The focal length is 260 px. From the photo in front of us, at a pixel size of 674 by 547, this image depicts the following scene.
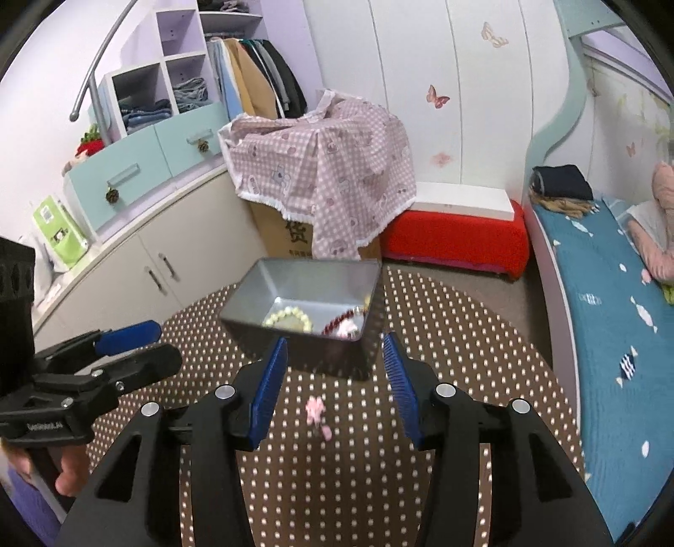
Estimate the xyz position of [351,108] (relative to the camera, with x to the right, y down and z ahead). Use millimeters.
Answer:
(95, -822, 1048)

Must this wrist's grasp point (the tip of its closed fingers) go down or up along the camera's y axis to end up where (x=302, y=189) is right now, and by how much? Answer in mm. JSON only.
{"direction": "up", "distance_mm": 336}

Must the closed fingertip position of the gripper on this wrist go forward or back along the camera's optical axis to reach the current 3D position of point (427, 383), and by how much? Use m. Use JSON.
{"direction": "back", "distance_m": 0.047}

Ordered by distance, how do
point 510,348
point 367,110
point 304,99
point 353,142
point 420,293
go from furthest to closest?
point 304,99 > point 367,110 > point 353,142 > point 420,293 > point 510,348

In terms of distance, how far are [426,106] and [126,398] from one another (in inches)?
61.60

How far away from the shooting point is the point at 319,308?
12.15 inches

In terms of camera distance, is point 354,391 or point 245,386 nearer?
point 245,386

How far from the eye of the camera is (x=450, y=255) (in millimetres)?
1224

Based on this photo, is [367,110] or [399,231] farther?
[399,231]

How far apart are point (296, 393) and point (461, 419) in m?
0.195

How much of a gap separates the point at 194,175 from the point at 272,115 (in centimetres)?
47.9

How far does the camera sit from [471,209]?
3.470ft

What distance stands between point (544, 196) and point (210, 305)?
52.30 inches

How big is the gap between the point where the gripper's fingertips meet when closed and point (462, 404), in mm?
74

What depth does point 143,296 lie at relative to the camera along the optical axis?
704mm

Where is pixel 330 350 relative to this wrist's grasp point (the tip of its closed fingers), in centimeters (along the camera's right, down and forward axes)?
(-0.3, 1.8, 7.3)

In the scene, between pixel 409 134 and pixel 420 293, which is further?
pixel 409 134

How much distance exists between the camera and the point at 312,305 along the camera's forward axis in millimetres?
313

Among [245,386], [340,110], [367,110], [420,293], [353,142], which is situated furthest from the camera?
[340,110]

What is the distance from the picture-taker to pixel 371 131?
0.971 m

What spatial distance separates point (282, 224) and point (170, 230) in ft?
1.516

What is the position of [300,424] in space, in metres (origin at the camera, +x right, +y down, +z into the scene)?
(-0.027, 0.126, 0.204)

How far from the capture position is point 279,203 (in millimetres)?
910

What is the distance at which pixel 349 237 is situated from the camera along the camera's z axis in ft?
2.869

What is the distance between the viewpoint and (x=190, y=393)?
0.243 metres

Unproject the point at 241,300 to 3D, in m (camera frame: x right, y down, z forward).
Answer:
(-0.096, 0.021, 0.266)

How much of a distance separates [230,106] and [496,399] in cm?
129.8
